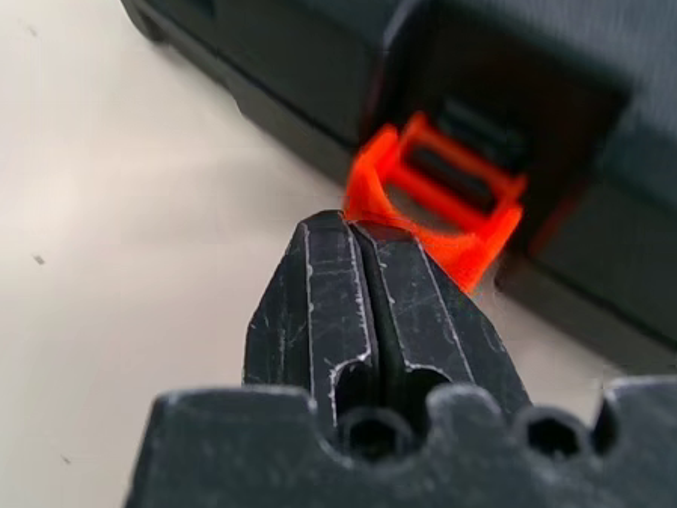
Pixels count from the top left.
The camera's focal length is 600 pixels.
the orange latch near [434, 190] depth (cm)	10.4
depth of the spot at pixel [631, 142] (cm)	8.4
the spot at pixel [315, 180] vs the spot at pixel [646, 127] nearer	spot at pixel [646, 127]
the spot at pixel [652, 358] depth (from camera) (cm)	11.1
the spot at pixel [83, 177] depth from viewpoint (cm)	14.7
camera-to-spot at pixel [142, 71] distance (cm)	16.1
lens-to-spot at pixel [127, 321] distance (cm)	13.2
